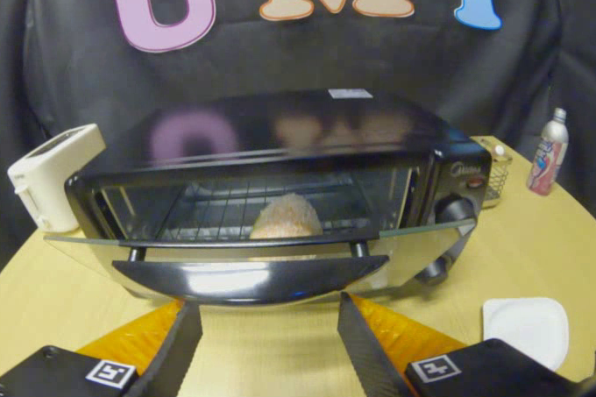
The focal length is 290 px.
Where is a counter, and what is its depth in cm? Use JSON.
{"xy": [267, 389], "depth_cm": 19.2}
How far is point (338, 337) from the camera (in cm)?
23.5
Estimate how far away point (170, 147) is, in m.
0.204
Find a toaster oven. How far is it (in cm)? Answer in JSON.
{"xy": [276, 170], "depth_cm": 16.8}
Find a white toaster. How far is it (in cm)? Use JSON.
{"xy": [53, 179], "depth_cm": 37.3}
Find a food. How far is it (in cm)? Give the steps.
Location: (285, 219)
Opposite edges: (256, 217), (316, 214)
Apparent size = sqrt((316 - 256)^2 + (217 - 214)^2) = 60 px
True size: about 4.7 cm
Depth = focal length * true size / apparent size = 290 * 4.7 / 60 = 22.7 cm
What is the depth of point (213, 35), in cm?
54.6
